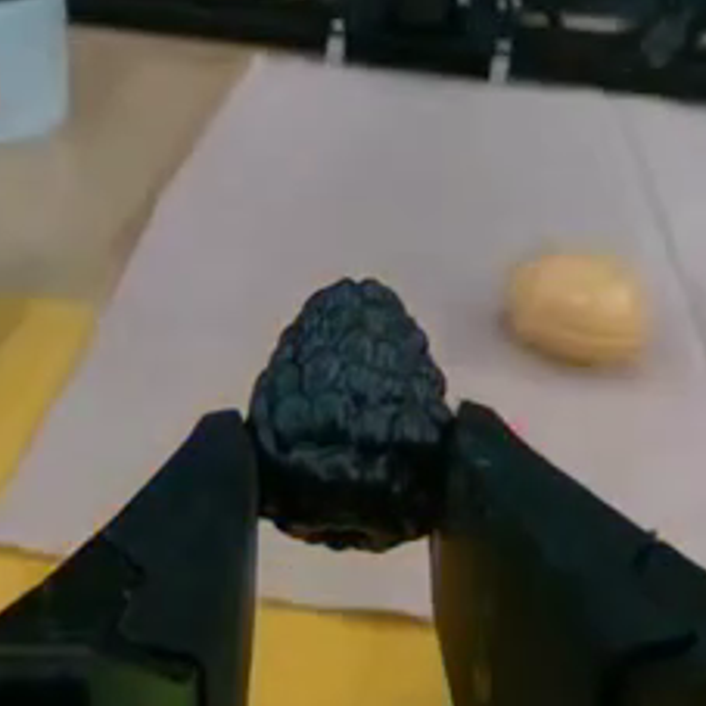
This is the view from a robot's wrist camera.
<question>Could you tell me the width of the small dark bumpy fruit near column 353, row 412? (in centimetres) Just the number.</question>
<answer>2.0</answer>
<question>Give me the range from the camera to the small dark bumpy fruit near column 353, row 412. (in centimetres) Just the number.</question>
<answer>10.0</answer>
